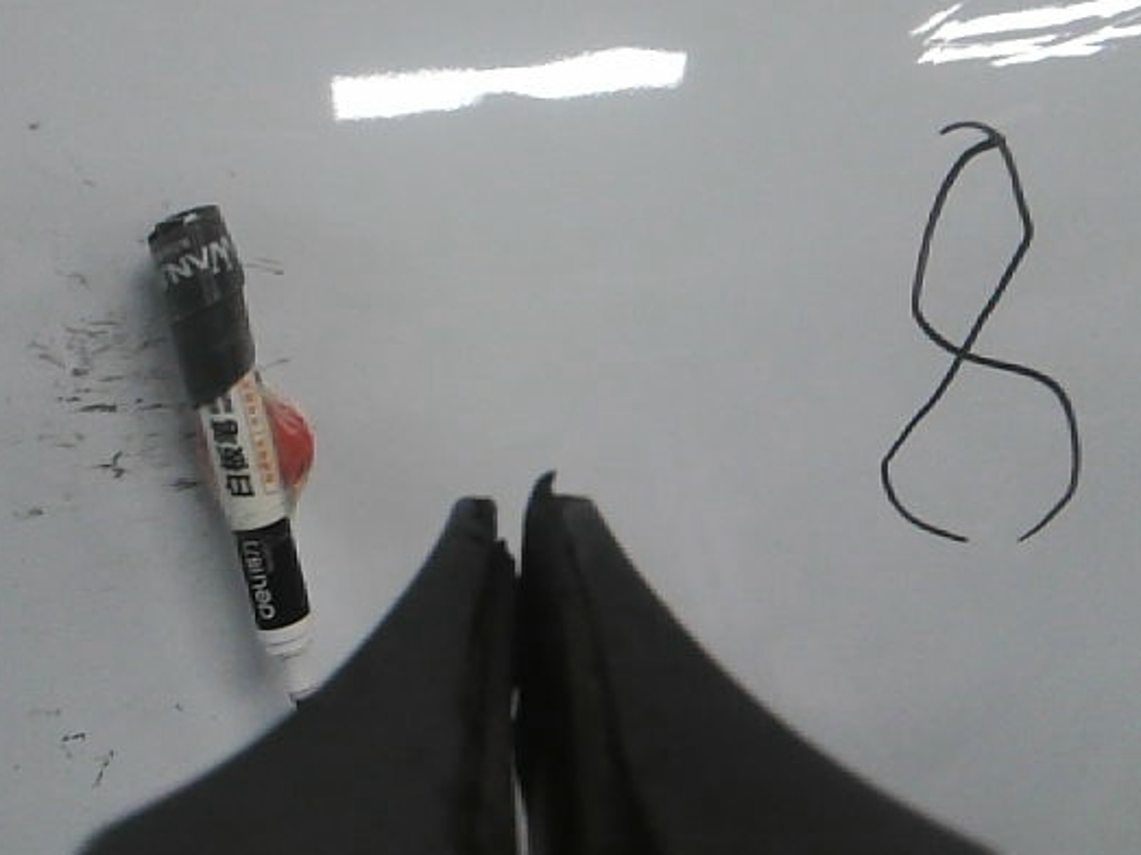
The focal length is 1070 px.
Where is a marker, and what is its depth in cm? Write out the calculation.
Pixel: (190, 247)
Edges: (210, 463), (276, 447)
Apparent size = sqrt((276 - 210)^2 + (463 - 447)^2) = 68 px
Physical size: about 1.6 cm
Depth = focal length * physical size / apparent size = 1070 * 1.6 / 68 = 25.2 cm
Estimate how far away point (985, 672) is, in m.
0.365
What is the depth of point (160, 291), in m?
0.283
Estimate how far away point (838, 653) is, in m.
0.352
